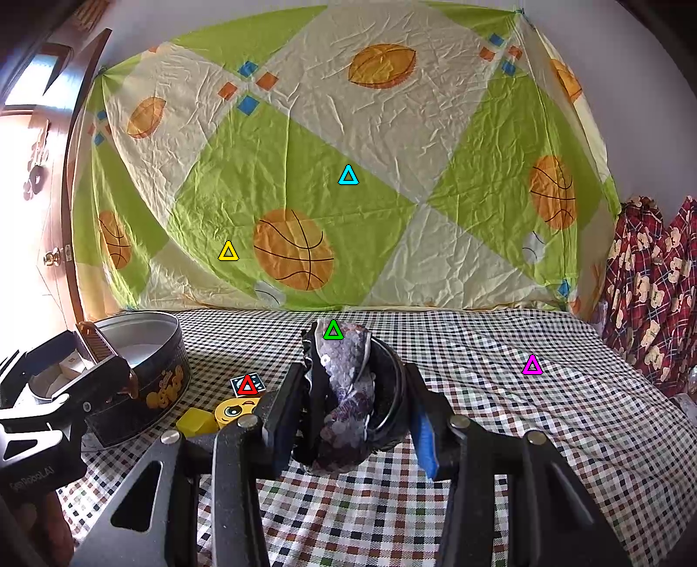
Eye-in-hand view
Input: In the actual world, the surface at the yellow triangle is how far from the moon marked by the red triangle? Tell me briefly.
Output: Around 336 mm.
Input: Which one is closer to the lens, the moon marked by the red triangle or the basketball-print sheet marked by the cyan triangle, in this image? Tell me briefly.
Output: the moon
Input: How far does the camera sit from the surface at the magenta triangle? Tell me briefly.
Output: 305 mm from the camera.
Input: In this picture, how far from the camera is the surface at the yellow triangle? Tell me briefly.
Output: The camera is 492 mm from the surface at the yellow triangle.
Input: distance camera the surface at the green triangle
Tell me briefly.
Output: Around 117 mm.
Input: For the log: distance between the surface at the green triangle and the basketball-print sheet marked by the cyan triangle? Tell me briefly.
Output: I'd say 399 mm.
